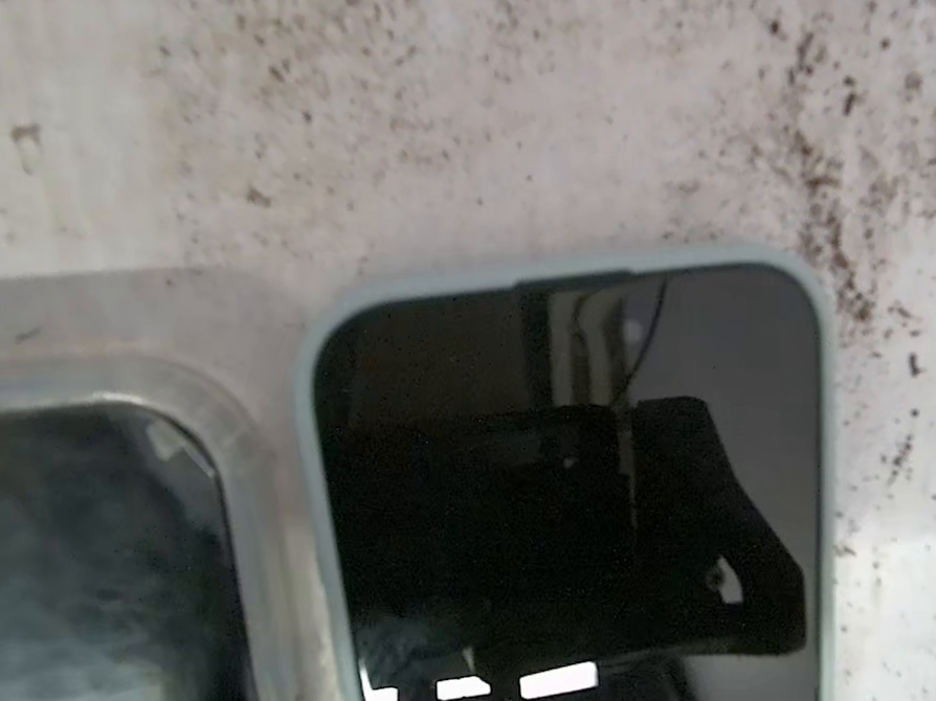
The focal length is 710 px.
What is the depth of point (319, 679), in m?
0.11
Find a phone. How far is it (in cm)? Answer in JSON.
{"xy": [561, 431], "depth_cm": 10.5}
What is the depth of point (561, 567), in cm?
11.0
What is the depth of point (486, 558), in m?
0.11
